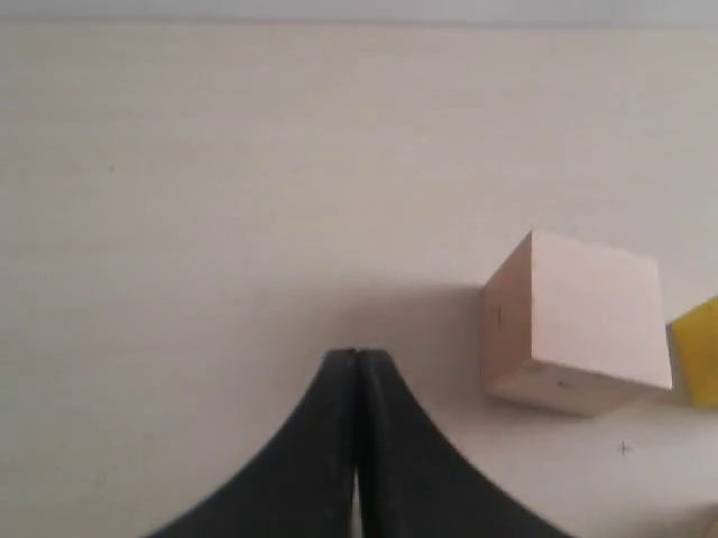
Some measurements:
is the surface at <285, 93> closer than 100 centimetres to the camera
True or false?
true

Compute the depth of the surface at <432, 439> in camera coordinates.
8.2 centimetres

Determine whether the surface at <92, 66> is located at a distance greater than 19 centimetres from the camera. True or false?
true

